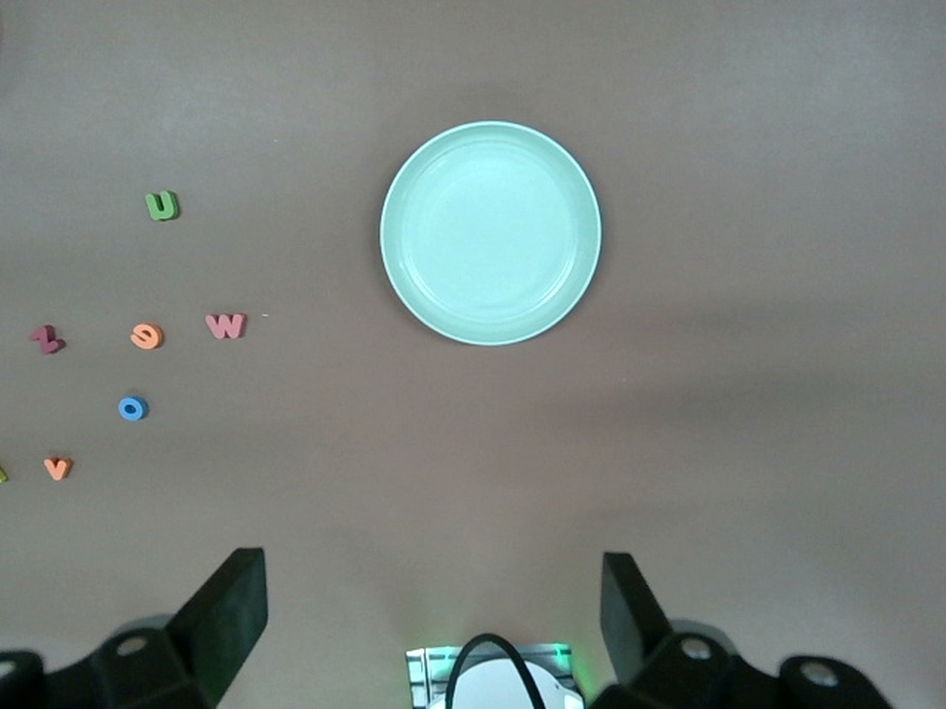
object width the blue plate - 19.9 centimetres.
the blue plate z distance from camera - 53.1 centimetres.
